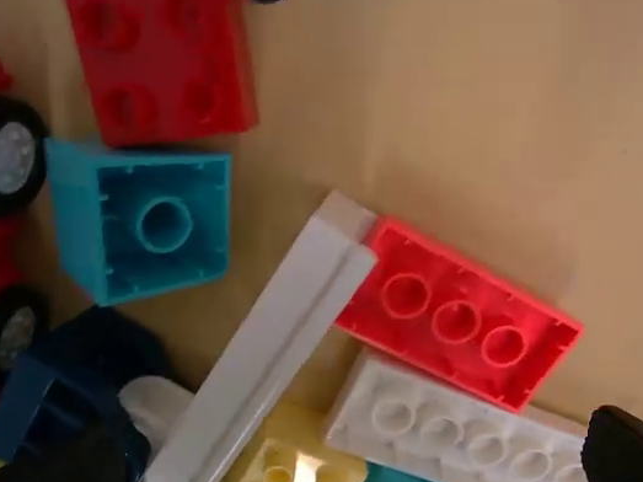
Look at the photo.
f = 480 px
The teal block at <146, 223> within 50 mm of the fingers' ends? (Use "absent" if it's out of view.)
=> No.
